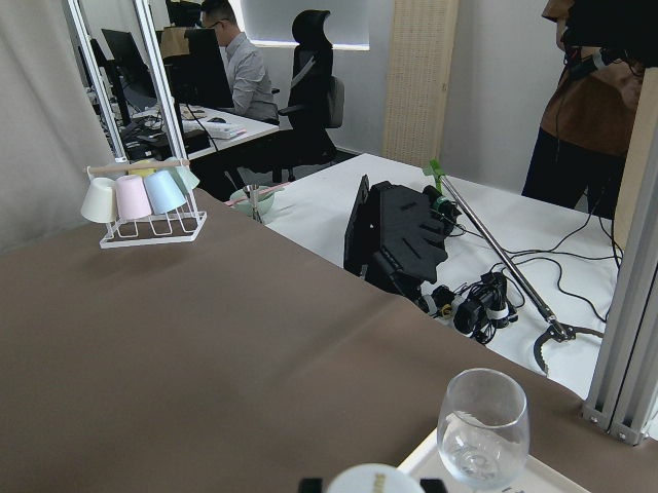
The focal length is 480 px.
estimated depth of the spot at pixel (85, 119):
1.64 meters
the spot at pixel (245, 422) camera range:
0.64 meters
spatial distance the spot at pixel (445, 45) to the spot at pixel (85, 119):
1.79 meters
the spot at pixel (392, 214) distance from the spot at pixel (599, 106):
0.72 meters
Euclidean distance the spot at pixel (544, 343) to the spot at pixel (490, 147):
2.08 meters
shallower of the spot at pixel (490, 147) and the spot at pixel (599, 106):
the spot at pixel (599, 106)
